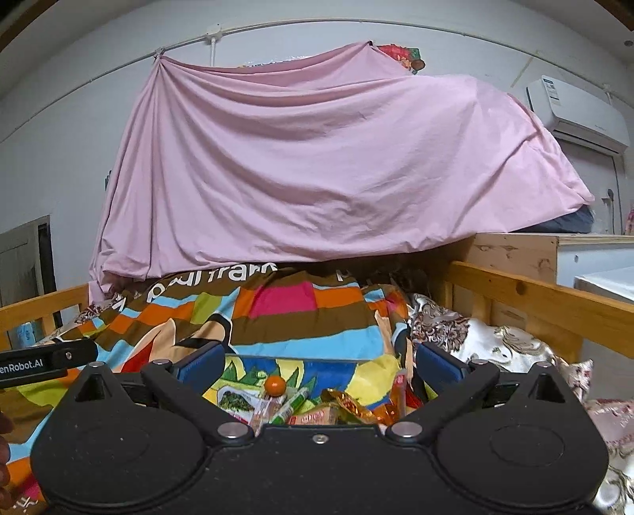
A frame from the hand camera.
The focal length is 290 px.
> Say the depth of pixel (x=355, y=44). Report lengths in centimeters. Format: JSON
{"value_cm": 97.1}
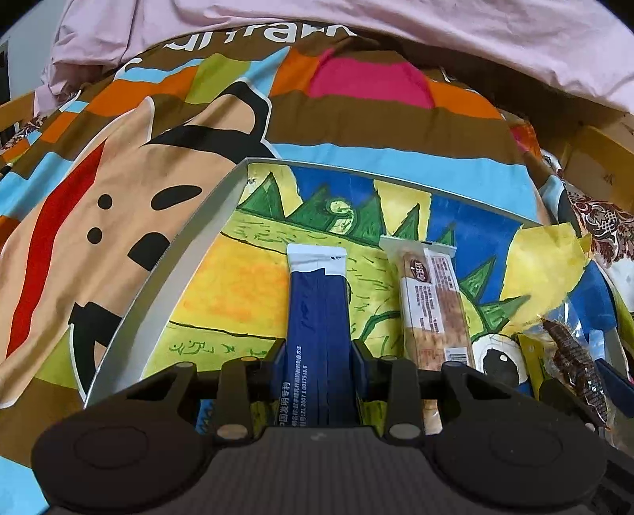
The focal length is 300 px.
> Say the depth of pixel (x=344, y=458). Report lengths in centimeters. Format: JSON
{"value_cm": 5.1}
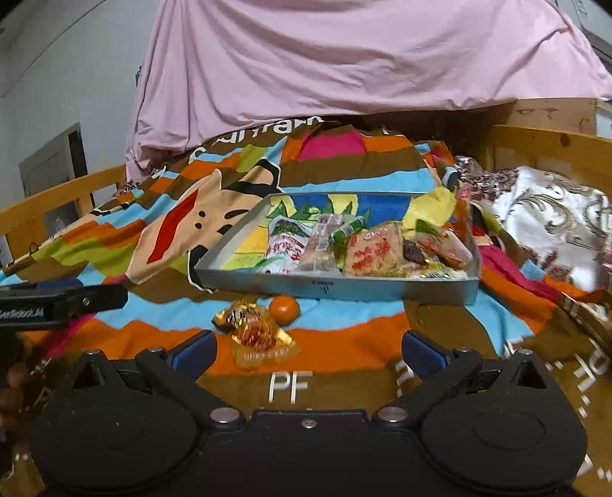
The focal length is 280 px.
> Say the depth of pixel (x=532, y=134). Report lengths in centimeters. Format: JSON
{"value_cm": 39.0}
